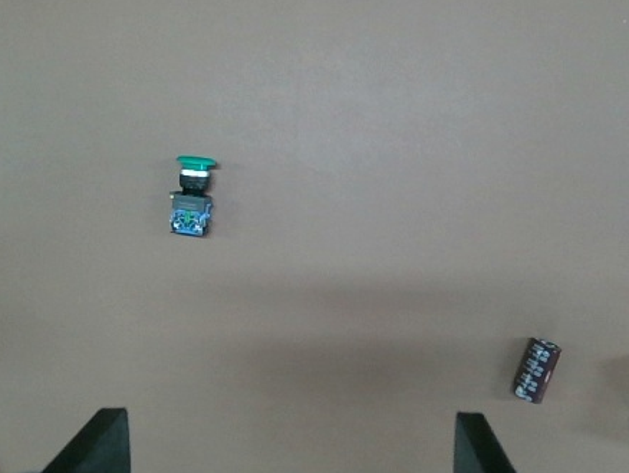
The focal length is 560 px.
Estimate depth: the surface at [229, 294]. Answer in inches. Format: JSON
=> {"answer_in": 23.3}
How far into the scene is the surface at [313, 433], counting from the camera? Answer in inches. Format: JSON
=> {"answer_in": 23.7}
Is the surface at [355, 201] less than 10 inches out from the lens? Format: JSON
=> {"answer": false}
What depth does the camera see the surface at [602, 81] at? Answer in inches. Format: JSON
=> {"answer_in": 21.7}
